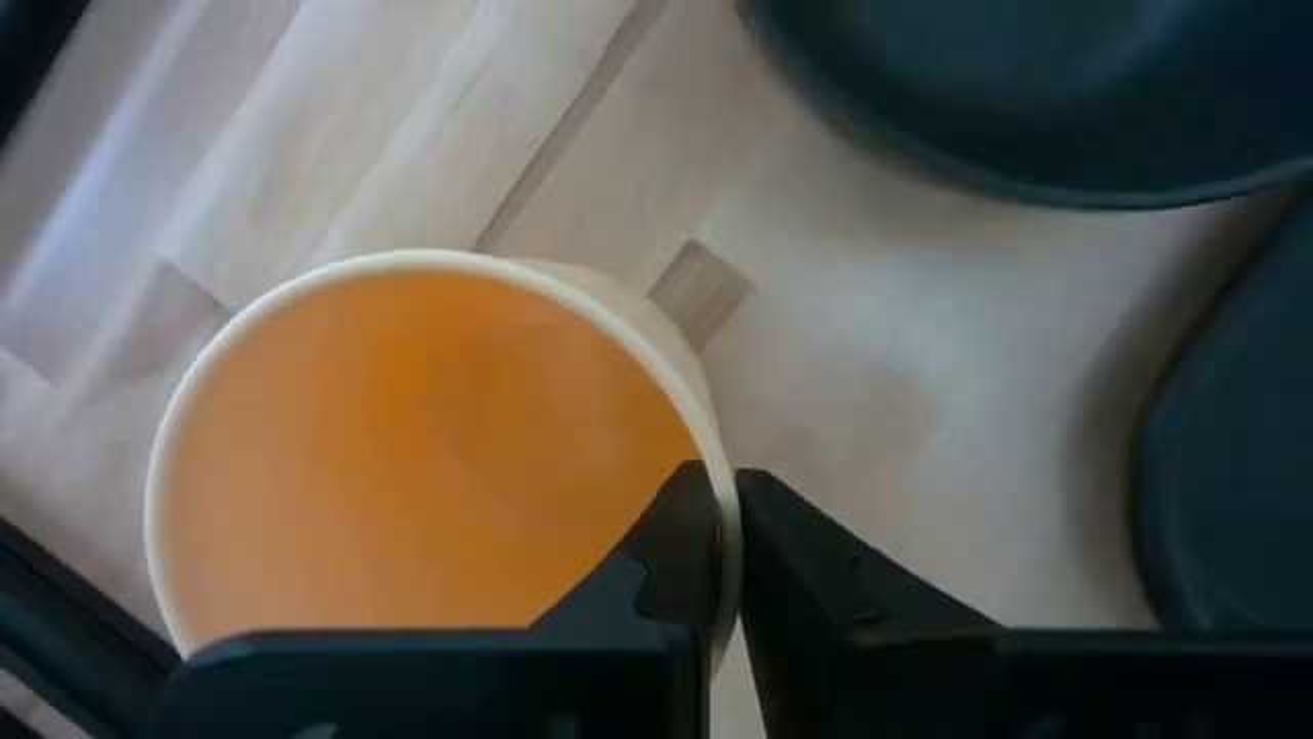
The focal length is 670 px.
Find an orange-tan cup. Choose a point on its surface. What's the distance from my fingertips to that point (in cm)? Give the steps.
Where the fingertips would meet: pixel (724, 492), depth ≈ 11.0 cm
Orange-tan cup: pixel (435, 421), depth ≈ 15.8 cm
Ahead = object depth - fingertip depth = 15.8 - 11.0 = 4.8 cm
Right of the fingertips ≈ -6.4 cm
Down from the fingertips ≈ -0.8 cm
Distance = √(ahead² + right² + down²) = √(4.8² + (-6.4)² + (-0.8)²) = 8.0 cm
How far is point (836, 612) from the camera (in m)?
0.060
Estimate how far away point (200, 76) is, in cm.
20.3
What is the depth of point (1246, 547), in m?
0.187
